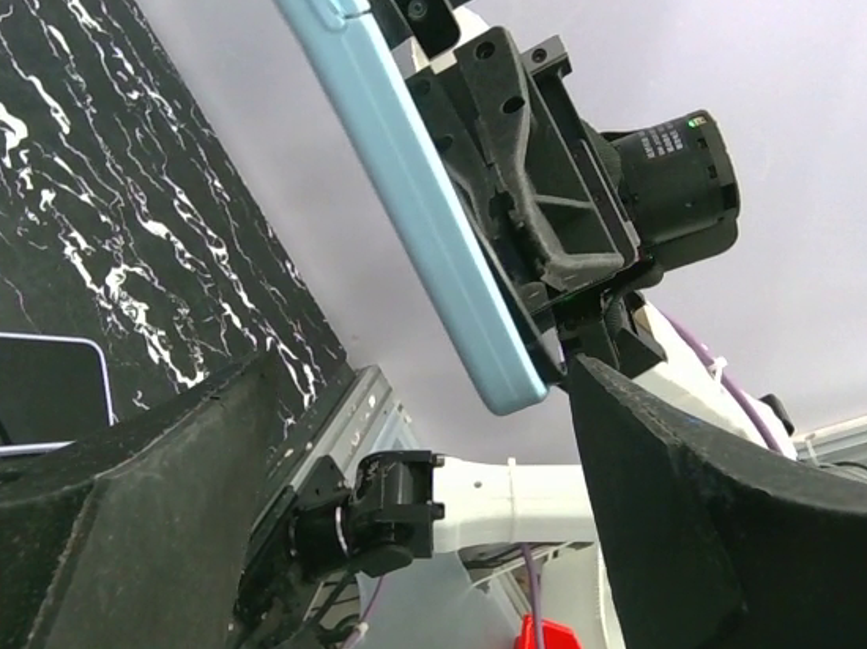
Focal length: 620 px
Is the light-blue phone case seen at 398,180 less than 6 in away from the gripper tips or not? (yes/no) yes
